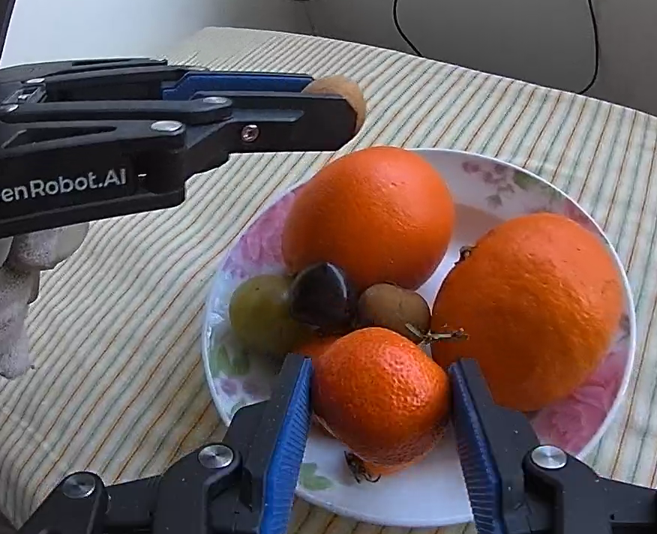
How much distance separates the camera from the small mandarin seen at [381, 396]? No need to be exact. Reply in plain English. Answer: In camera coordinates, the small mandarin seen at [381, 396] has a depth of 106 mm.
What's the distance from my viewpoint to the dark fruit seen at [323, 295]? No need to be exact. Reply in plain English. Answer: As far as I can tell, the dark fruit seen at [323, 295] is 162 mm from the camera.
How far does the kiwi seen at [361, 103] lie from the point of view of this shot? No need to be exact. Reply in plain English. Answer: As far as I can tell, the kiwi seen at [361, 103] is 156 mm from the camera.
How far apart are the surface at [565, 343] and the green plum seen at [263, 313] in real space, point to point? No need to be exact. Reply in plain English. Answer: The surface at [565, 343] and the green plum seen at [263, 313] sit about 109 mm from each other.
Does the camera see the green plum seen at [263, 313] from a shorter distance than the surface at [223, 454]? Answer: No
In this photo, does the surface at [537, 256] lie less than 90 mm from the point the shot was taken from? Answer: No
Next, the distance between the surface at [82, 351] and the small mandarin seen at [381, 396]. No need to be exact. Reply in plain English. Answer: As the crow flies, the surface at [82, 351] to the small mandarin seen at [381, 396] is 205 mm.
